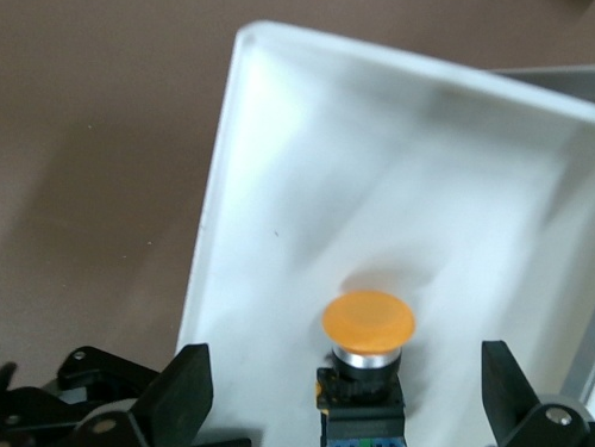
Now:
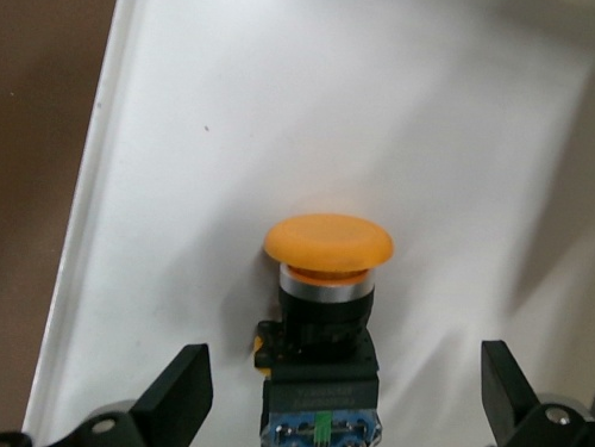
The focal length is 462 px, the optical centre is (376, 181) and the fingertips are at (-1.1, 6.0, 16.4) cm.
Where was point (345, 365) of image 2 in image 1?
[380, 407]
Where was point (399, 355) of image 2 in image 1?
[421, 390]
